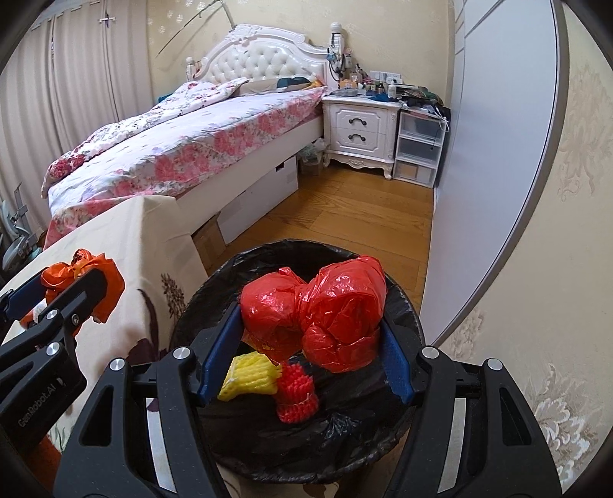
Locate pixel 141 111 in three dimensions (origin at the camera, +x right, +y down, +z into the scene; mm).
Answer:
(-2128, -1742, 2094)

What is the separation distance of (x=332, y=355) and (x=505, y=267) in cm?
30.6

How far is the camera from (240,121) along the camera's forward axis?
2.930 ft

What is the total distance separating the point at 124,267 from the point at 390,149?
163.6cm

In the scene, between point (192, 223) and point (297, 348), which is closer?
point (297, 348)

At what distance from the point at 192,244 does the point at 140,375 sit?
443 millimetres

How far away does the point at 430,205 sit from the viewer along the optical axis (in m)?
1.362

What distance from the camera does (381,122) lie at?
53.36 inches

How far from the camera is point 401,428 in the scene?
13.2cm

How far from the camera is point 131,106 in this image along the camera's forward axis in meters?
1.921

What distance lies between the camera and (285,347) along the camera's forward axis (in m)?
0.109

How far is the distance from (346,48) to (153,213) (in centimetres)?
195.4

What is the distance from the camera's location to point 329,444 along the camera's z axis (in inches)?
7.61

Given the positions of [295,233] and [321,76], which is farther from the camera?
[321,76]

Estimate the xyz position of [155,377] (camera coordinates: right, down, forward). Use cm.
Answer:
(-5.4, 4.6, 6.1)

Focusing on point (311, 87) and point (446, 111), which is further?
point (311, 87)

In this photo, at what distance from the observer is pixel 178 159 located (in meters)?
0.684

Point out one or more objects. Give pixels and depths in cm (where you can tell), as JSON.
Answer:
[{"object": "red foam net", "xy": [297, 395]}, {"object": "yellow foam net", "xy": [249, 377]}, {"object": "knotted red plastic bag", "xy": [322, 310], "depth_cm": 9.5}, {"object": "open bin", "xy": [406, 310], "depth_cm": 21.7}]
